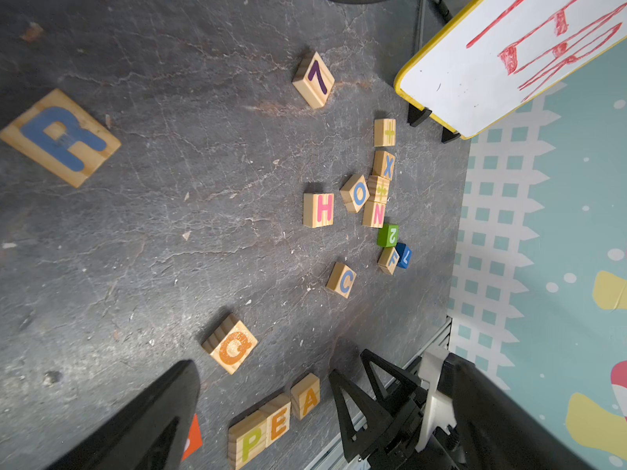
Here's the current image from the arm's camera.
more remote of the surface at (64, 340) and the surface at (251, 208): The surface at (251, 208).
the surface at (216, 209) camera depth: 192 millimeters.
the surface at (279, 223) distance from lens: 236 millimeters.
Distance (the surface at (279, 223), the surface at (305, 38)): 151 millimeters.
